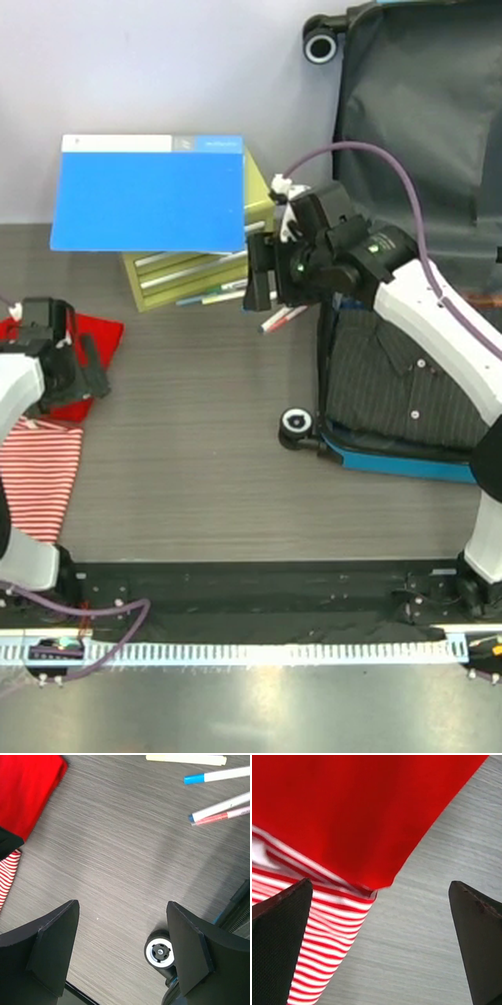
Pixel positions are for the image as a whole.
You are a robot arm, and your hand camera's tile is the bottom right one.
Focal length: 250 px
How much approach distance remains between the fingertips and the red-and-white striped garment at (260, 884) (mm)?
16 mm
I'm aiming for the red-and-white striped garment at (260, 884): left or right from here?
Left
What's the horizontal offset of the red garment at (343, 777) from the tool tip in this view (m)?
Left: 0.023 m
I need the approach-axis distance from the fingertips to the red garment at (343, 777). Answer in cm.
4.9 cm
